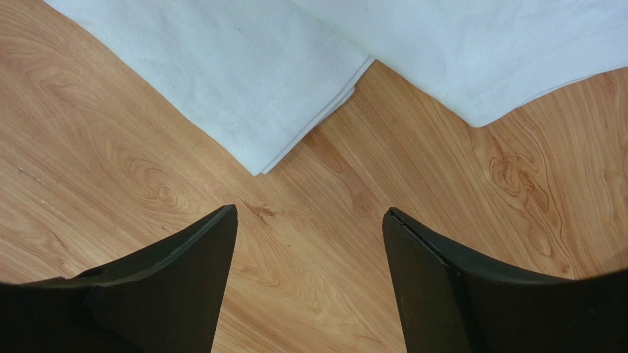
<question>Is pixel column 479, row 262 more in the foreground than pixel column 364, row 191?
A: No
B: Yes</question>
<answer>B</answer>
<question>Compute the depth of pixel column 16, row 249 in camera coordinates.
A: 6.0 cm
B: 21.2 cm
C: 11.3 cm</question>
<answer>B</answer>
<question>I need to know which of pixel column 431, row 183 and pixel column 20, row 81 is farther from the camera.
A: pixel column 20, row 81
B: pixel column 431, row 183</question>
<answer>B</answer>
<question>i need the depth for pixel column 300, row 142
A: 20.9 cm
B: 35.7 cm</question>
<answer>A</answer>
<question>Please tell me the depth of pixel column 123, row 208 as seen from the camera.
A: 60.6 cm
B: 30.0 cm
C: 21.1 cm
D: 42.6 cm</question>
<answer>C</answer>
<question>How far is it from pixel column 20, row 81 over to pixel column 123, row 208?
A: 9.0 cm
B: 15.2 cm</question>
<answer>A</answer>
